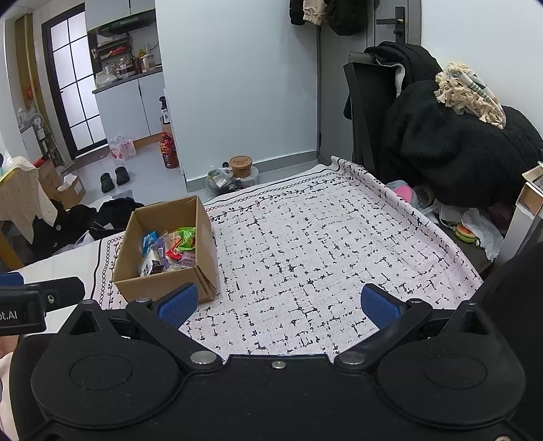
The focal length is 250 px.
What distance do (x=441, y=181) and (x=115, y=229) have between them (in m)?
1.211

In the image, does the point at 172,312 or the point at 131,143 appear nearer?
the point at 172,312

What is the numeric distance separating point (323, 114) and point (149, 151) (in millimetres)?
1639

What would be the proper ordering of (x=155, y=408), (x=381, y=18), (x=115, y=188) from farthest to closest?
(x=115, y=188), (x=381, y=18), (x=155, y=408)

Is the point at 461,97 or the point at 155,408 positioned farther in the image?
the point at 461,97

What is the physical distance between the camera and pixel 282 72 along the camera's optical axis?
1318 mm

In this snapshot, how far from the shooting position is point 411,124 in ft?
1.563

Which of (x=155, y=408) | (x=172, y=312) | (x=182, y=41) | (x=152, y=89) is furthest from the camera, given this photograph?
(x=152, y=89)

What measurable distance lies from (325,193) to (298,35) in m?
1.180

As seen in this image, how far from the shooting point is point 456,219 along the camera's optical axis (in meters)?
0.499

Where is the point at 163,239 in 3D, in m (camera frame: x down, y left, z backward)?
(0.033, 0.234, -0.475)

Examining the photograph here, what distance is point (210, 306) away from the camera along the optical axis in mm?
404

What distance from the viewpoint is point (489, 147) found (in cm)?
37.6

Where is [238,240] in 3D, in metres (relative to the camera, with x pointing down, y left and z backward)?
(0.036, 0.084, -0.519)

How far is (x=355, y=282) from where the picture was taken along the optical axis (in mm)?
414

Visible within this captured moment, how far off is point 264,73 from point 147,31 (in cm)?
194.1

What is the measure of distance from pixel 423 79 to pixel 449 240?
44.9 cm

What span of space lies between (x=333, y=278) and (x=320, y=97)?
4.560 feet

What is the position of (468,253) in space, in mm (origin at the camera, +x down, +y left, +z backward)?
(70, -432, -458)

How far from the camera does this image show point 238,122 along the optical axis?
1429 millimetres

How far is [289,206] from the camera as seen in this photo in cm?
57.9

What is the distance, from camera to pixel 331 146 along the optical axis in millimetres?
1556

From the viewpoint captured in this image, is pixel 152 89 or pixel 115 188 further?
pixel 152 89
